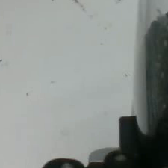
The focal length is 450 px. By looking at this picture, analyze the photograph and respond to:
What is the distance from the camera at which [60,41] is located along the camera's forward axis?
0.520 meters

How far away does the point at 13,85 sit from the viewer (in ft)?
1.669

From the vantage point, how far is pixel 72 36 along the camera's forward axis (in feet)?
1.698

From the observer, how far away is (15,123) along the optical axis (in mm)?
476

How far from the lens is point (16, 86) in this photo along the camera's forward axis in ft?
1.658

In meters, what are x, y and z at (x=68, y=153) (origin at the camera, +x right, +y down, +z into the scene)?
(-0.014, 0.065, 0.431)

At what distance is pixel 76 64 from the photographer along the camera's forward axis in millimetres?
490

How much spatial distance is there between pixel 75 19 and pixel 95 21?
0.089ft

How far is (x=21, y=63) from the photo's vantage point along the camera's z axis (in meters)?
0.524

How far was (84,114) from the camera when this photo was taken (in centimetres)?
44.9

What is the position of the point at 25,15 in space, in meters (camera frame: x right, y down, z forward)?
(-0.073, -0.085, 0.569)

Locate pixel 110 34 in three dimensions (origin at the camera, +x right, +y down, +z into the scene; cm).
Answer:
(2.9, -5.5, 49.6)

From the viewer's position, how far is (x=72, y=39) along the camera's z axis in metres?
0.513
